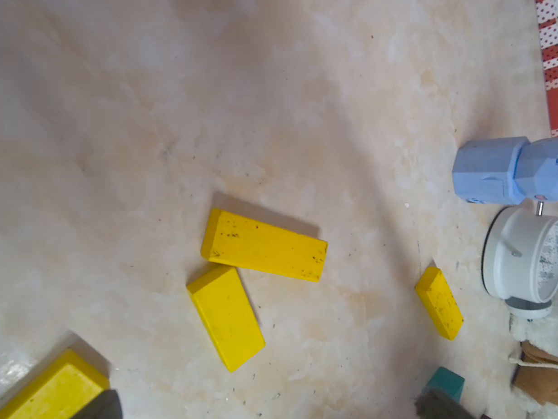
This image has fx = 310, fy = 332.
If they were matching objects, which would take up fewer pixels in this wrist-camera shot, the yellow bar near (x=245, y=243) or the teal block near (x=445, y=379)? Answer: The teal block
If this photo were mirrored horizontally, which would appear on the left, the teal block near (x=445, y=379) or the yellow bar? Answer: The teal block
If this photo were rotated 180 degrees, which side of the yellow bar would the teal block near (x=445, y=379) be on: right or left? Answer: Left
To make the yellow bar as far from the camera as the teal block near (x=445, y=379), which way would the yellow bar need to move, toward the camera or away from the camera? Answer: Away from the camera
